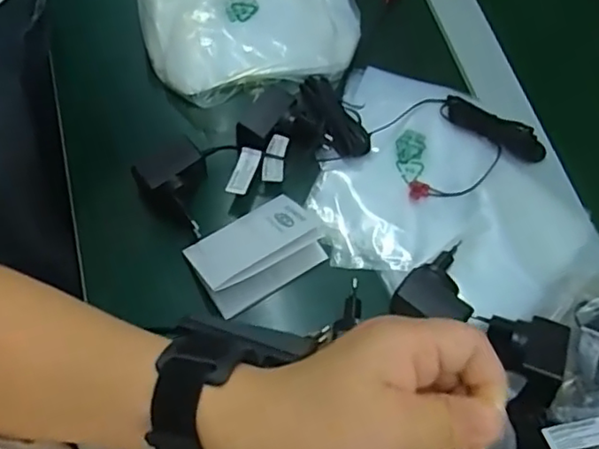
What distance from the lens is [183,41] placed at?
1.958 ft

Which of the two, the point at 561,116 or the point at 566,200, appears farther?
the point at 561,116

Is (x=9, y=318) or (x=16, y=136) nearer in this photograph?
(x=9, y=318)

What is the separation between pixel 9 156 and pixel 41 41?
4.98 inches

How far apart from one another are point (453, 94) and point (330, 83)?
4.75 inches

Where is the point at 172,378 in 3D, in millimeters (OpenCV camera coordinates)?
(-54, 66, 261)

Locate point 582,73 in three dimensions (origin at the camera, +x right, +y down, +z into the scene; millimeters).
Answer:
(323, -172, 705)

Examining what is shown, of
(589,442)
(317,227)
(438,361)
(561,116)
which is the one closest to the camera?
(438,361)

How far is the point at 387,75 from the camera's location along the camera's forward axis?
2.033 feet

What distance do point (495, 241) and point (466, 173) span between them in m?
0.07

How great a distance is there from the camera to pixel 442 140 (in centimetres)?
58.2

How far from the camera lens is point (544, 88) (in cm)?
72.6

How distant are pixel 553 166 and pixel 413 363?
0.41 metres

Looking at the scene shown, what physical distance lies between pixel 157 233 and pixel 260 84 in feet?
0.69

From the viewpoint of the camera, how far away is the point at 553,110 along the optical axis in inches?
28.37

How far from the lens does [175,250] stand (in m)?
0.71

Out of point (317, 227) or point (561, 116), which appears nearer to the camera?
point (317, 227)

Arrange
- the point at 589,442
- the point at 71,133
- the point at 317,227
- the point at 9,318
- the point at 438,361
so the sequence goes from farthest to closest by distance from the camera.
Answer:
1. the point at 71,133
2. the point at 317,227
3. the point at 589,442
4. the point at 9,318
5. the point at 438,361

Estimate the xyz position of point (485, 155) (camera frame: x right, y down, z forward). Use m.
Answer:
(0.174, -0.065, 0.578)

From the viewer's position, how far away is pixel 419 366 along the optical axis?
24.6cm

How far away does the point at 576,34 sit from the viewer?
0.71m

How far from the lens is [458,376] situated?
261mm

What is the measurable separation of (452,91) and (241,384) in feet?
1.44
